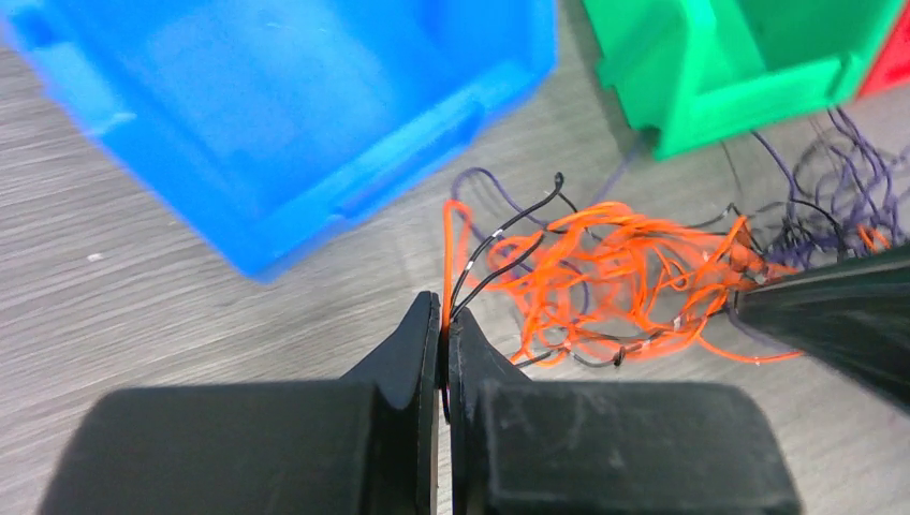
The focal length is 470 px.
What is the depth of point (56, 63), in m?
0.112
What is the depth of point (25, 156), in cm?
21.0
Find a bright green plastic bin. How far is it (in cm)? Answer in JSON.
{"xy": [718, 67], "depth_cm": 27.2}
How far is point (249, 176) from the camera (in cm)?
22.1
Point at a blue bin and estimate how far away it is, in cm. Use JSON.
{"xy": [279, 107], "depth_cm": 22.8}
